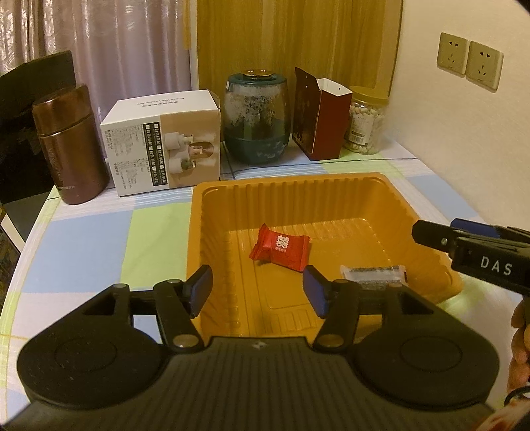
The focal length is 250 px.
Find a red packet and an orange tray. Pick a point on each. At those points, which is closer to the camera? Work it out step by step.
Red packet: at (280, 249), depth ~ 28.0 cm
Orange tray: at (357, 222), depth ~ 35.2 cm
Depths: 28.0 < 35.2
Closer: red packet
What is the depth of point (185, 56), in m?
1.021
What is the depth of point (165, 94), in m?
0.400
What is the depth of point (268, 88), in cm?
36.9
